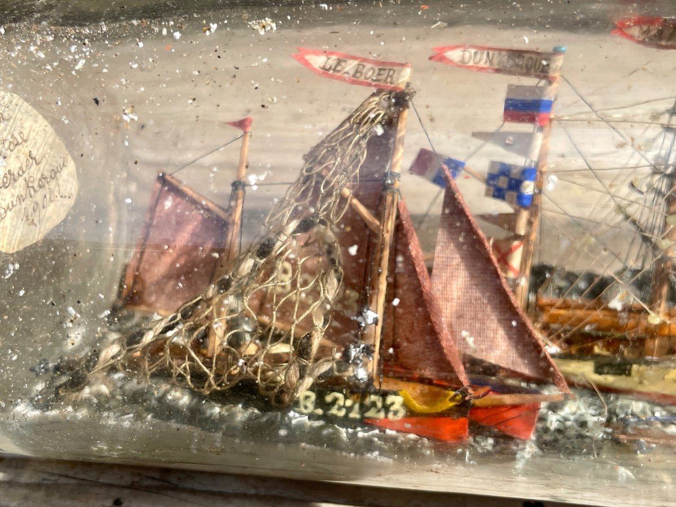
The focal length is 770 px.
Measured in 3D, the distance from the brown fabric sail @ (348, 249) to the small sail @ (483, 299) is 2.2 cm.
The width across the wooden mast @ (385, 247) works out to 0.2 cm.
